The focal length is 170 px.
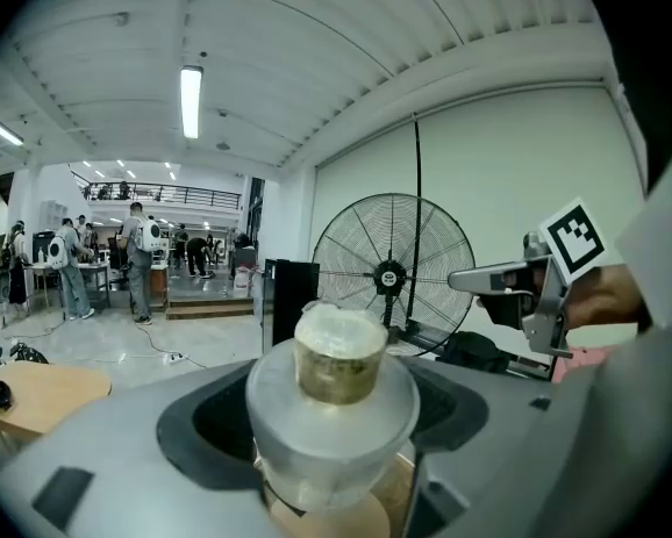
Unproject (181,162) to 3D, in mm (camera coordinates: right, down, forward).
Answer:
(-2774, -1969, 2249)

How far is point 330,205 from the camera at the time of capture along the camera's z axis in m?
2.396

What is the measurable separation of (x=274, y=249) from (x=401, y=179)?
9.061 ft

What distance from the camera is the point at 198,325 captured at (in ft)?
6.784

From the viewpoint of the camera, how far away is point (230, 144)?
233.0 cm

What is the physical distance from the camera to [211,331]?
2008 mm

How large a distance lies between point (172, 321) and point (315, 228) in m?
2.665

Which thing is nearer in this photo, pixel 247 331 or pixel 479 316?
pixel 479 316

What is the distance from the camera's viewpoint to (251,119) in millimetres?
1801

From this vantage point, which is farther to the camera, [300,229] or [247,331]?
[300,229]

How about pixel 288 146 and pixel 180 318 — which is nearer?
pixel 180 318

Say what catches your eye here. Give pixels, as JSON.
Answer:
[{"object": "small container", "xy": [338, 365]}]

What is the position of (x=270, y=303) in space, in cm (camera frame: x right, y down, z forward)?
(-58.2, 31.1, 147.9)

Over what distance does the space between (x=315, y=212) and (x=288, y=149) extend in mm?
1259

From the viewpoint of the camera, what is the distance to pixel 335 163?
7.563 feet

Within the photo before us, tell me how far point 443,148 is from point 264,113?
2132 mm

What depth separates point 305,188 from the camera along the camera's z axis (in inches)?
102.90

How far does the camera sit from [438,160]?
127.5 cm
